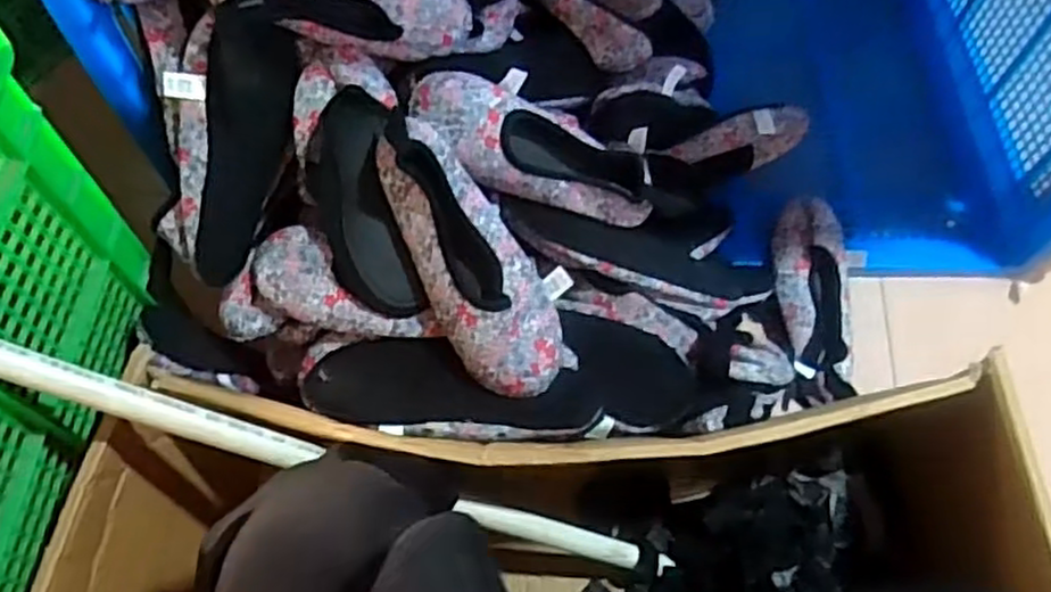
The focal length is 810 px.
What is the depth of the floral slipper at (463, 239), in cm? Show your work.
Edges: (400, 114), (533, 396)
Real size across the view: about 26.7 cm
Apparent size = sqrt((533 - 400)^2 + (396 - 114)^2) = 312 px
Depth = focal length * real size / apparent size = 810 * 26.7 / 312 = 69.3 cm
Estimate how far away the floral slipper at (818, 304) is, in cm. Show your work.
Edges: (804, 197), (820, 405)
Real size across the view: about 24.6 cm
Apparent size = sqrt((820 - 804)^2 + (405 - 197)^2) = 209 px
Depth = focal length * real size / apparent size = 810 * 24.6 / 209 = 95.3 cm
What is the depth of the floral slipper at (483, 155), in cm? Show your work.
Edges: (408, 103), (652, 207)
Real size across the view: about 25.2 cm
Apparent size = sqrt((652 - 408)^2 + (207 - 103)^2) = 265 px
Depth = focal length * real size / apparent size = 810 * 25.2 / 265 = 77.0 cm
